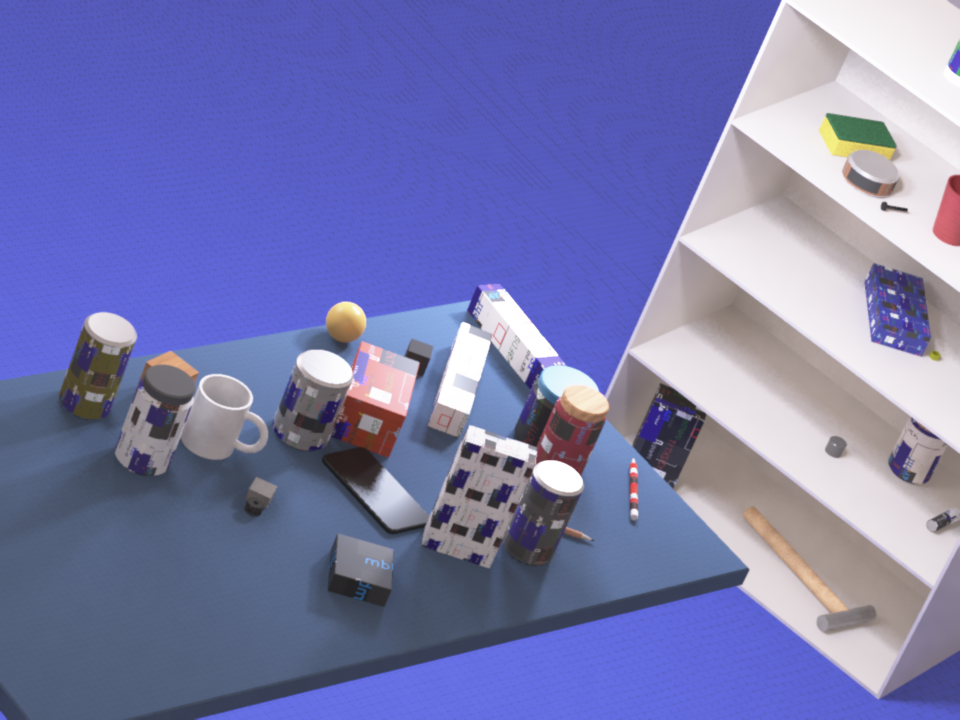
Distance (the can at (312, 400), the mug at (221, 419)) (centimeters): 13
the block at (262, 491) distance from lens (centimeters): 487
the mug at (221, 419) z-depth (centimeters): 488
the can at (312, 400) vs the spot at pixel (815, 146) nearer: can at (312, 400)
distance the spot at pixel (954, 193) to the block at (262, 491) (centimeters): 163
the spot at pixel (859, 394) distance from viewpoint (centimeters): 659
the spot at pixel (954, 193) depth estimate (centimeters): 610
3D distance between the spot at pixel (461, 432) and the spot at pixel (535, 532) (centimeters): 25
